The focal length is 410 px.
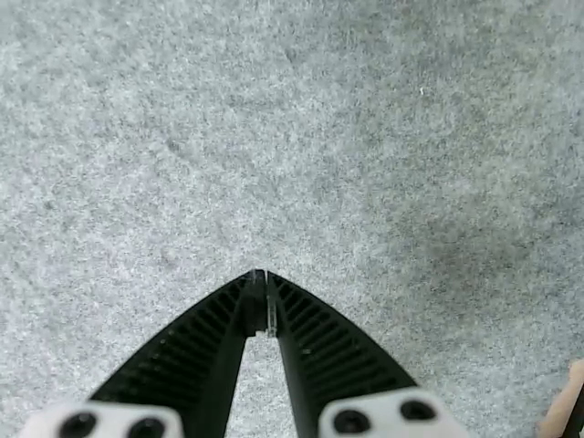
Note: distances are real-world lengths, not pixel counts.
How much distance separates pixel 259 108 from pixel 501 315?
0.180m

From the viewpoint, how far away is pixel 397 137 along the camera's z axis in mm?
214

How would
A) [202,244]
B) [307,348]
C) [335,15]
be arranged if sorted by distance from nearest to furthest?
1. [307,348]
2. [335,15]
3. [202,244]

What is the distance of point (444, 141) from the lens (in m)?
0.213

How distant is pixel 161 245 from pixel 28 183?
0.257 feet

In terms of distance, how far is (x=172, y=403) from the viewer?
7.9cm

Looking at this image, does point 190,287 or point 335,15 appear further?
point 190,287

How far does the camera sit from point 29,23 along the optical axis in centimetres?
20.4

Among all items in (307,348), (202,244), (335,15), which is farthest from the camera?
(202,244)

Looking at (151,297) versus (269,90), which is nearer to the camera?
(269,90)

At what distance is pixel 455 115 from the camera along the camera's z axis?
0.209 meters

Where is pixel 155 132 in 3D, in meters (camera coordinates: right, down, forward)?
(-0.065, -0.042, 0.217)

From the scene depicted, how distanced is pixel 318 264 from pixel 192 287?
0.075m

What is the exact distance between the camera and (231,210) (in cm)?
22.8

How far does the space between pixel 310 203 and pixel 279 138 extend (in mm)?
39

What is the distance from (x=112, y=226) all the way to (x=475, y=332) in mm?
217

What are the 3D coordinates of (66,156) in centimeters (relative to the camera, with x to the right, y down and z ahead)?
(-11.4, -3.0, 22.2)

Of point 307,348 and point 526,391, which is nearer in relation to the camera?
point 307,348

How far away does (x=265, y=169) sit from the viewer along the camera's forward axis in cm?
22.1

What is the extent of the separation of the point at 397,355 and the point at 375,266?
60 millimetres

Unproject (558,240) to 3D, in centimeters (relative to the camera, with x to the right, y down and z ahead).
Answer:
(15.1, 1.5, 22.6)

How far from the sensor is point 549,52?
0.199 m

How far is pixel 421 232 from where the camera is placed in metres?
0.228
